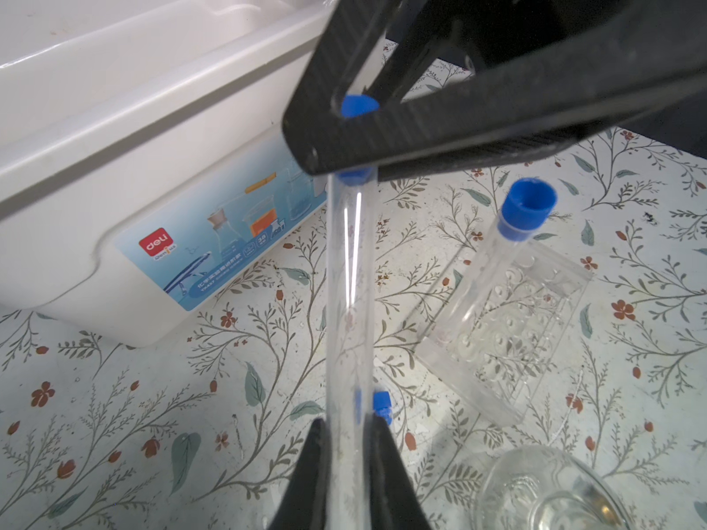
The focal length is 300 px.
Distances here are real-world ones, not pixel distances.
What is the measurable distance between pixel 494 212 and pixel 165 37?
1.208 ft

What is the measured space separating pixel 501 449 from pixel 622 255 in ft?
0.718

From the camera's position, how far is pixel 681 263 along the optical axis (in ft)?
0.944

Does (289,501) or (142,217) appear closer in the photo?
(289,501)

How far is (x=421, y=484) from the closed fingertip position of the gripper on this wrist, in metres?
0.146

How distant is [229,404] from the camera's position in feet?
0.727

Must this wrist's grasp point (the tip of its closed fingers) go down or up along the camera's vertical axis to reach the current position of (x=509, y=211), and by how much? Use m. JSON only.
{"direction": "up", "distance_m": 0.069}

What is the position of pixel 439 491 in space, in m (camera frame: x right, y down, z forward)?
(0.057, 0.141, 0.199)

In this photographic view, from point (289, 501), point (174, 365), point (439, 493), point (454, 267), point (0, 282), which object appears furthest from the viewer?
point (454, 267)

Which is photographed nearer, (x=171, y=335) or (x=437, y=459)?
(x=437, y=459)

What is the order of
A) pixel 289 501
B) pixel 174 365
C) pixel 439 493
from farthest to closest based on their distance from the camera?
pixel 174 365 > pixel 439 493 > pixel 289 501

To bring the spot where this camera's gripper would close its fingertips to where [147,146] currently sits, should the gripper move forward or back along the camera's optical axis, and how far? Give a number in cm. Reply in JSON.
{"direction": "forward", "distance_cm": 4.3}

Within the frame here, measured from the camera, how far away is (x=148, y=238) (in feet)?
0.557

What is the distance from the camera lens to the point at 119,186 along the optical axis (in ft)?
0.454

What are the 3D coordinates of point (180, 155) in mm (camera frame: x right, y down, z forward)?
(-90, -53, 153)

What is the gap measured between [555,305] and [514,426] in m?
0.103

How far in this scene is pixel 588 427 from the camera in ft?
0.720

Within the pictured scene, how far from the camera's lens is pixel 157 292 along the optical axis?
0.201 metres

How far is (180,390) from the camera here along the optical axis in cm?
22.6

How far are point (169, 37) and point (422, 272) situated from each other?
32.7cm

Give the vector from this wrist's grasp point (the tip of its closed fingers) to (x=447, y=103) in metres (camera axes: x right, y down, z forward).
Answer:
(0.021, -0.081, -0.035)

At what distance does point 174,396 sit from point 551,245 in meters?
0.359

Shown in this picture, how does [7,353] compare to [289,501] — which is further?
[7,353]

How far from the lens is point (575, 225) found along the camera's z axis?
1.019ft

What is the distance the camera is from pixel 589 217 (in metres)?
0.315

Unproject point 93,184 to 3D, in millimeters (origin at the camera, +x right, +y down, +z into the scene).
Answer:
(-115, -33, 129)

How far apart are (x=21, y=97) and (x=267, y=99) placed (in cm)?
23.2
